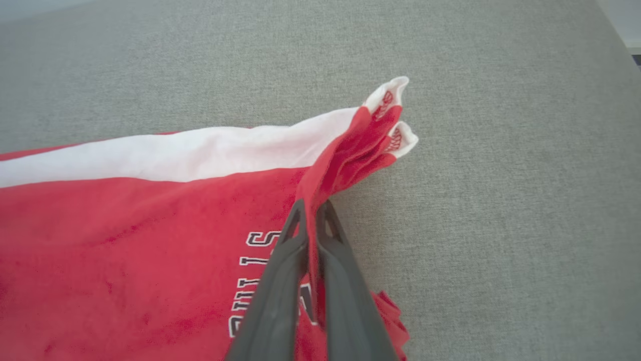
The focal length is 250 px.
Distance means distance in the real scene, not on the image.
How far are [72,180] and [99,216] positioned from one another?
0.042 m

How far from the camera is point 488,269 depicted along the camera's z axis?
13.9 centimetres

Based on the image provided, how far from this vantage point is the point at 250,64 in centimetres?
19.2

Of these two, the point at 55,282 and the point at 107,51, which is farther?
the point at 107,51

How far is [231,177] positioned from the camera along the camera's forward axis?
16.0 cm

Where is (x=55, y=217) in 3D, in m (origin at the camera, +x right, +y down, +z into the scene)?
(-0.184, 0.012, 0.159)

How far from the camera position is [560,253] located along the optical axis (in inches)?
5.44

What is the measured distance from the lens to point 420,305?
0.137 metres

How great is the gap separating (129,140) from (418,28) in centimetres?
23.7

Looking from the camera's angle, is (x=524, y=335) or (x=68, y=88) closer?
(x=524, y=335)

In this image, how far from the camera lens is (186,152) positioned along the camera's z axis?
0.164 m

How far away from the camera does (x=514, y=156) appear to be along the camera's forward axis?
15.6 cm

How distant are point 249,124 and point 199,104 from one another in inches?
1.81

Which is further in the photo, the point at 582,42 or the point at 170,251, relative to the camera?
the point at 582,42

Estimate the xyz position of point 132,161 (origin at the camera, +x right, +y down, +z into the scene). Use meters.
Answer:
(-0.132, -0.027, 0.167)

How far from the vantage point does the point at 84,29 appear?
0.235 metres

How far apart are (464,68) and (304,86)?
12.0 cm
